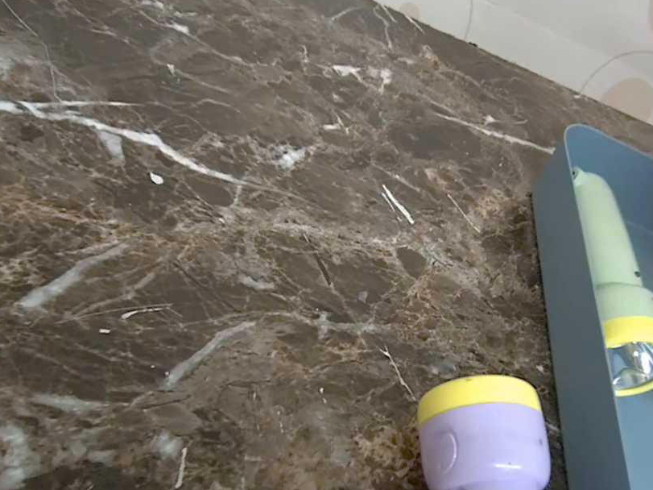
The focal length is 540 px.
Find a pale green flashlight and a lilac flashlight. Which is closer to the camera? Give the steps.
Pale green flashlight: at (636, 325), depth ≈ 24.1 cm
Lilac flashlight: at (481, 416), depth ≈ 18.2 cm
Comparison: 18.2 < 24.1
Closer: lilac flashlight
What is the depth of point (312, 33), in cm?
33.7
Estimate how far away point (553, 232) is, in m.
0.290
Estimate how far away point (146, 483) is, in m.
0.170
